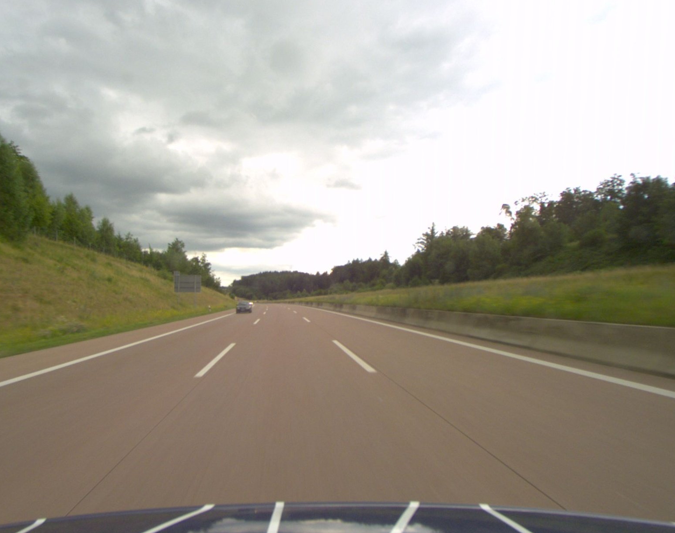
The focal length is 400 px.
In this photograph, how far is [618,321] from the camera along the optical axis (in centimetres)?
930

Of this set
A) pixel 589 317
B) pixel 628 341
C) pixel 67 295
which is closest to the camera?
pixel 628 341

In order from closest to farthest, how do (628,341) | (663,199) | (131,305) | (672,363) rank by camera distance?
(672,363) < (628,341) < (131,305) < (663,199)

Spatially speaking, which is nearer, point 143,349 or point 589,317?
point 589,317

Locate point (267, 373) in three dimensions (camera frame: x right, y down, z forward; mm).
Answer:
(-1624, 2396, 8544)

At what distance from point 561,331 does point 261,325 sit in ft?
55.6

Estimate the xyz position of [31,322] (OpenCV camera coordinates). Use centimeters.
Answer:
(-1658, 301, 1902)

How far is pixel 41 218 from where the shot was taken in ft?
128

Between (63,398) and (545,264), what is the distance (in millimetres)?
79779

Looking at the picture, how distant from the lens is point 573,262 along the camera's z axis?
68061mm

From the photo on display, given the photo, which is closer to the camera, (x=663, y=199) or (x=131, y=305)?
(x=131, y=305)

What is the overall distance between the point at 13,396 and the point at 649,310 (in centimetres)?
1308

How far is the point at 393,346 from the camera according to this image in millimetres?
12640

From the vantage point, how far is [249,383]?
24.6 feet

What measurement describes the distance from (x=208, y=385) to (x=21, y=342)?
527 inches

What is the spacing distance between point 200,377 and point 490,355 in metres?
7.38

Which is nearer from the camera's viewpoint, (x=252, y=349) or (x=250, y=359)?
(x=250, y=359)

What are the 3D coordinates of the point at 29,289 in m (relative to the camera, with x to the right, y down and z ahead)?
(-20.89, 1.53, 24.06)

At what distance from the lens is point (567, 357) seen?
9686 mm

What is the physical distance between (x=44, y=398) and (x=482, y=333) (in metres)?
12.4

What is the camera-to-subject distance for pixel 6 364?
32.7 feet

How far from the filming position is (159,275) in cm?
7358

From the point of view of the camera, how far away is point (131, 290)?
145ft
